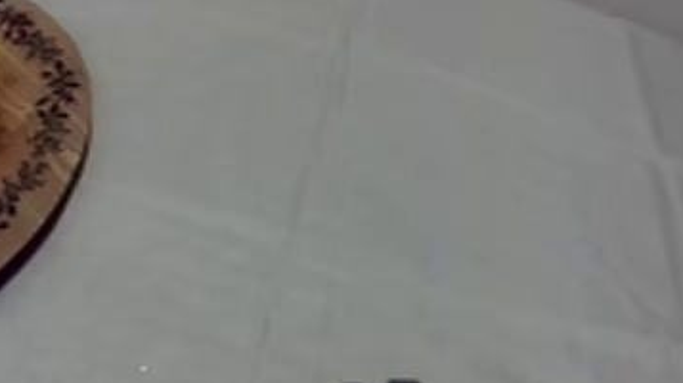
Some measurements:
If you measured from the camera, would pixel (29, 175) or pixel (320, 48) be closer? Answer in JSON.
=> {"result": "pixel (29, 175)"}
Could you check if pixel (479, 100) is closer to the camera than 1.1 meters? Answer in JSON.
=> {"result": true}
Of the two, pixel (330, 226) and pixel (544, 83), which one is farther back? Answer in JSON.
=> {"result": "pixel (544, 83)"}
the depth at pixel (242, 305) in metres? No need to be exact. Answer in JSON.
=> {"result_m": 0.32}
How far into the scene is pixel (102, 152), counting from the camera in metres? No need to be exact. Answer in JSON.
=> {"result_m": 0.37}
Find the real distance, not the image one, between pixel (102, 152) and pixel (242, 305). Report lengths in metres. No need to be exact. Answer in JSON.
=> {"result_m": 0.12}
